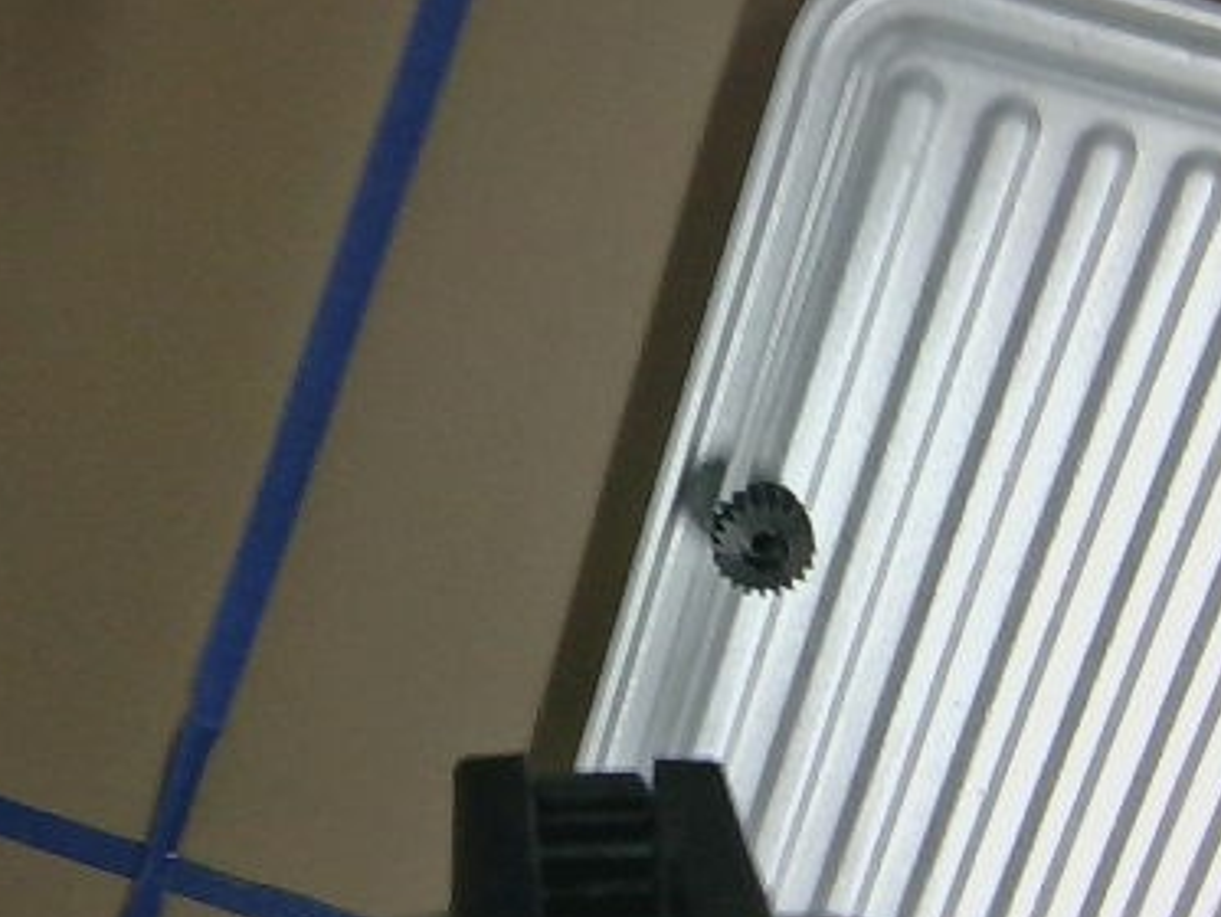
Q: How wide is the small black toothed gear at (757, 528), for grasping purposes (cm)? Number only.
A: 2
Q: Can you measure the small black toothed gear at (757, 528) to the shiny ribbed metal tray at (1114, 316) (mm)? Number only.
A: 84
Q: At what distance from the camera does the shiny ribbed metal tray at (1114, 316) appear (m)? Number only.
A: 0.31
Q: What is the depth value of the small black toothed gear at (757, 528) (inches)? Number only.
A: 12
